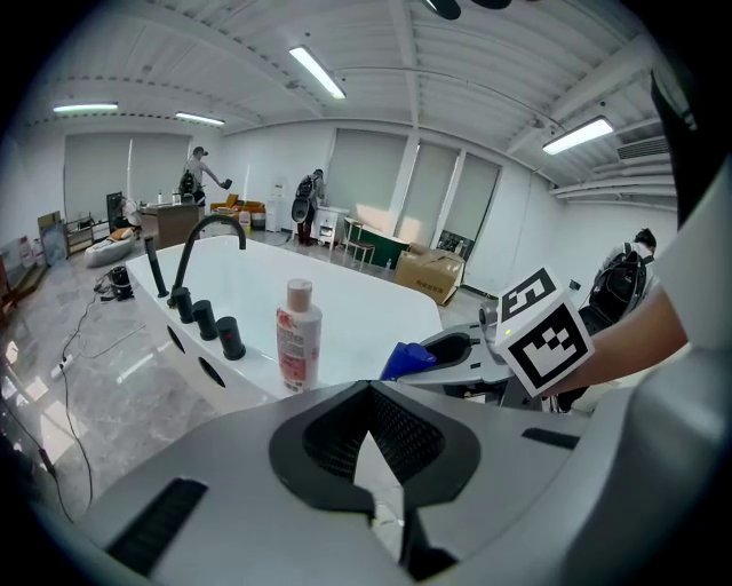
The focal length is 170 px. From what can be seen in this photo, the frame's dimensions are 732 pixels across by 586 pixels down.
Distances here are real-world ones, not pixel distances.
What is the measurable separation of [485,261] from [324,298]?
3.466 meters

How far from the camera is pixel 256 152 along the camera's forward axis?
11.077ft

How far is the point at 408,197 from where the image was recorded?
10.488 feet

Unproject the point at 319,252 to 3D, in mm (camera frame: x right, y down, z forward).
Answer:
(-906, -801, 3181)

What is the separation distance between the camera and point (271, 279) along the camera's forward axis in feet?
3.334

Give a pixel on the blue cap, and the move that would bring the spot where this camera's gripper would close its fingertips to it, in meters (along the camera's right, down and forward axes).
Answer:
(406, 362), offset (0.037, 0.025, 0.079)

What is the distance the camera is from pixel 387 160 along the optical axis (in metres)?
2.975

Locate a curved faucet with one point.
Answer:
(185, 254)

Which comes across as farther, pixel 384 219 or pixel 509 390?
pixel 384 219

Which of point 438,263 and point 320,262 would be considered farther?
point 438,263

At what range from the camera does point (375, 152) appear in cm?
296.1

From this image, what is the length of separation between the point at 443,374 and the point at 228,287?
4.696ft

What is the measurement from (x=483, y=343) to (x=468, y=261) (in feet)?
12.118

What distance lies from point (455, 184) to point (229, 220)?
12.189 ft

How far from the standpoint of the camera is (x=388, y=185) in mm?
3181

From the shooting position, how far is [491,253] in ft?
9.844

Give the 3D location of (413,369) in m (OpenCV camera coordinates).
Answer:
(0.054, 0.087, 0.187)

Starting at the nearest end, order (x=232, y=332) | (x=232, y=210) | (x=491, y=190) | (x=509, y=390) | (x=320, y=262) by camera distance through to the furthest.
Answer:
(x=509, y=390), (x=232, y=332), (x=320, y=262), (x=491, y=190), (x=232, y=210)

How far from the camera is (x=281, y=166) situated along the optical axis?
3407 millimetres
